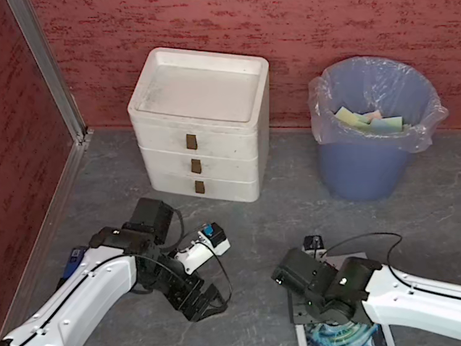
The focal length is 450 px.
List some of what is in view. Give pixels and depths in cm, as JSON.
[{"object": "blue trash bin", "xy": [363, 166], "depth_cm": 98.3}, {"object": "clear plastic bin liner", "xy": [362, 100], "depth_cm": 106.3}]
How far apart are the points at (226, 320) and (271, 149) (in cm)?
47.4
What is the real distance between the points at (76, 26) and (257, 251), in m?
0.656
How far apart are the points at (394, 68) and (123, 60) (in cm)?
64.6
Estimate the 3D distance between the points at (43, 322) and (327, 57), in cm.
83.7
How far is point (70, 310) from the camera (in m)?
0.490
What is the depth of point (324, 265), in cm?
66.0
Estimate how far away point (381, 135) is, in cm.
84.3
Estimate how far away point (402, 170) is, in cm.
104.3
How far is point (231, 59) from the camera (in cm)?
100.1
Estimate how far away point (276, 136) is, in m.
1.222
